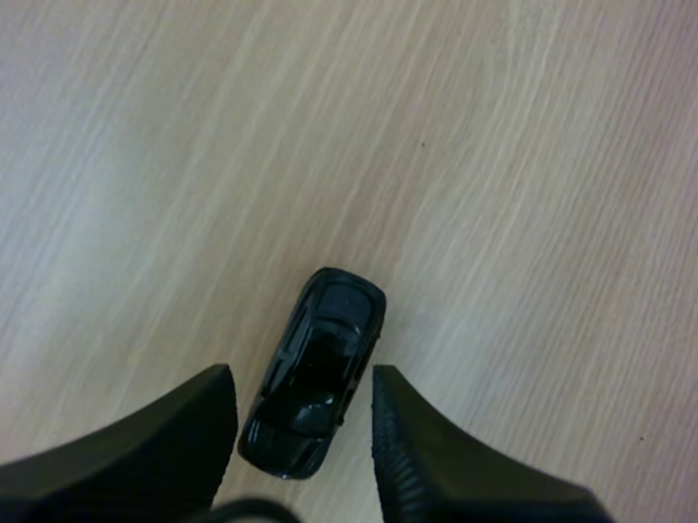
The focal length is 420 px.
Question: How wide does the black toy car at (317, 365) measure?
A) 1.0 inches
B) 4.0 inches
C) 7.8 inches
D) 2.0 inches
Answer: A)

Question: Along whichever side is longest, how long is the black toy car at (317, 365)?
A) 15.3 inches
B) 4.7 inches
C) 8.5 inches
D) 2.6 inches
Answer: D)

